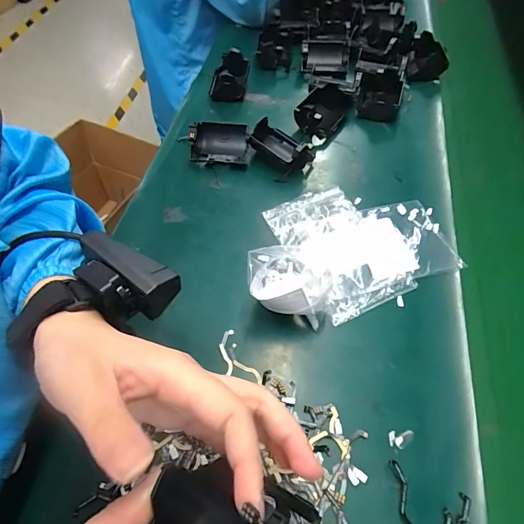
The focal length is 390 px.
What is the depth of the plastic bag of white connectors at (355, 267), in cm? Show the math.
Opposite edges: (249, 293), (430, 212)
True span ≈ 19.8 cm
Span in the image = √((430 − 249)² + (293 − 212)²) = 198 px
Distance from the camera = focal length × true span ÷ span in the image = 390 × 19.8 ÷ 198 = 39.0 cm
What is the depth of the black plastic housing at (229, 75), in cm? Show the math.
Opposite edges: (234, 47), (225, 102)
True span ≈ 7.9 cm
Span in the image = √((234 − 225)² + (102 − 47)²) = 56 px
Distance from the camera = focal length × true span ÷ span in the image = 390 × 7.9 ÷ 56 = 55.0 cm
